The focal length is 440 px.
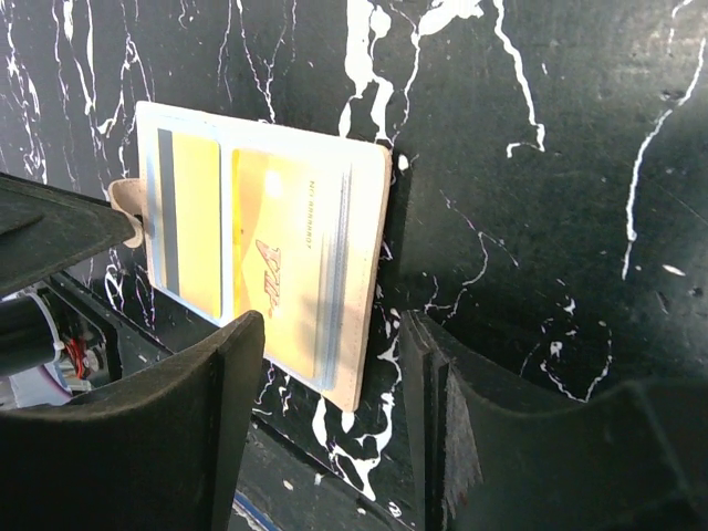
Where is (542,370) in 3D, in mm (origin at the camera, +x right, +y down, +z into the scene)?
(56, 30, 128)

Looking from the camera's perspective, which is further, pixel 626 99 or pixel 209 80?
pixel 209 80

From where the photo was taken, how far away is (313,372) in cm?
17.9

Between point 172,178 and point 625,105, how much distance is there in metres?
0.19

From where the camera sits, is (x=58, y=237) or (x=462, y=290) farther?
(x=58, y=237)

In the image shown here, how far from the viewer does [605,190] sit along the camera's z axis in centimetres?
10.8

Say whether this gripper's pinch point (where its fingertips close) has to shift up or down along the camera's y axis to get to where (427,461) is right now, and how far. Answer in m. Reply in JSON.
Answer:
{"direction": "down", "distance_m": 0.031}

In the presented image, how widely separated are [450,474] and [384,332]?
78 mm

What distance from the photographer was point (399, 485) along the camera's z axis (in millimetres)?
177

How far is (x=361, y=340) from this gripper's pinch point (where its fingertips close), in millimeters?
18

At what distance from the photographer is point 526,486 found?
0.189 ft

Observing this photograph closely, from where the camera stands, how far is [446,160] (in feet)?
0.43

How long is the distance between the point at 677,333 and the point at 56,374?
1.673 ft

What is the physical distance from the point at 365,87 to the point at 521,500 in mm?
125

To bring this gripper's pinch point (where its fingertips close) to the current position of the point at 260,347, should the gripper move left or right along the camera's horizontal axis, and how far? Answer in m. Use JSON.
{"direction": "left", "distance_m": 0.024}

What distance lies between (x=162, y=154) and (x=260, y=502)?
0.20m

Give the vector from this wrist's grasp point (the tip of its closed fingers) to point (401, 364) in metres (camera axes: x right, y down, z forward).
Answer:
(0.025, 0.017, 0.006)

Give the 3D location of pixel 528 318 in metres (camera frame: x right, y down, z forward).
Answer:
(0.051, 0.014, 0.128)

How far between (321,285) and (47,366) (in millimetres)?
423

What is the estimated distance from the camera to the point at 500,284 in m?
0.13

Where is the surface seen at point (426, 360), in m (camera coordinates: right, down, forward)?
(0.018, 0.023, 0.109)

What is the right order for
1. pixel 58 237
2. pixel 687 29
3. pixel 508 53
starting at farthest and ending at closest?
pixel 58 237, pixel 508 53, pixel 687 29

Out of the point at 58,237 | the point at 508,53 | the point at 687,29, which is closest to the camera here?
the point at 687,29

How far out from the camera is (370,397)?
176 mm

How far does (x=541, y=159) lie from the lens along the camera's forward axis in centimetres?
11.5

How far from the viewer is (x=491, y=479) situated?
6.4cm

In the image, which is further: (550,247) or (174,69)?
(174,69)
